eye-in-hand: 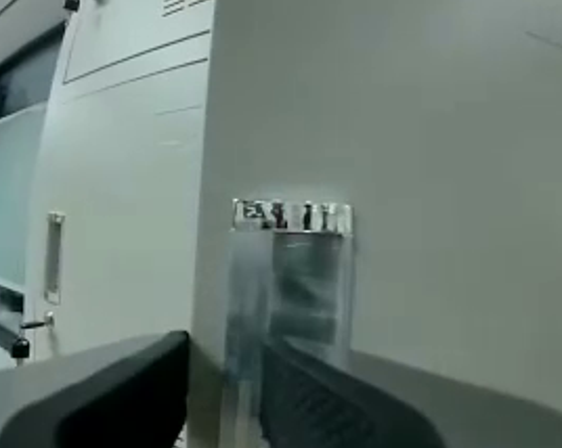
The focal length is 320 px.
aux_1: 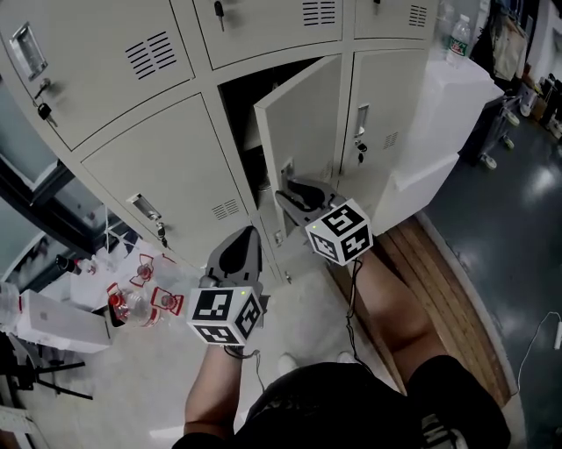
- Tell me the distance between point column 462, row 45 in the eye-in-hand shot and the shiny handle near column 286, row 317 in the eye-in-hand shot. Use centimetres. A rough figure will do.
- 15 centimetres
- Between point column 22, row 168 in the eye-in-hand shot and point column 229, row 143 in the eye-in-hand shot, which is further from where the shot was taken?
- point column 22, row 168 in the eye-in-hand shot
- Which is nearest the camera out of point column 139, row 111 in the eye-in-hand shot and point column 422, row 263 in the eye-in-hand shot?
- point column 422, row 263 in the eye-in-hand shot
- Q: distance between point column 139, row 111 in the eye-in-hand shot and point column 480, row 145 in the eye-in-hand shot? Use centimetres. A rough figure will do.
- 29 centimetres
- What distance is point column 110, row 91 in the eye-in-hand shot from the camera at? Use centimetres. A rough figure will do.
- 30 centimetres
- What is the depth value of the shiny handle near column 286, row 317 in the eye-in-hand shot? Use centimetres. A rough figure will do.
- 12 centimetres
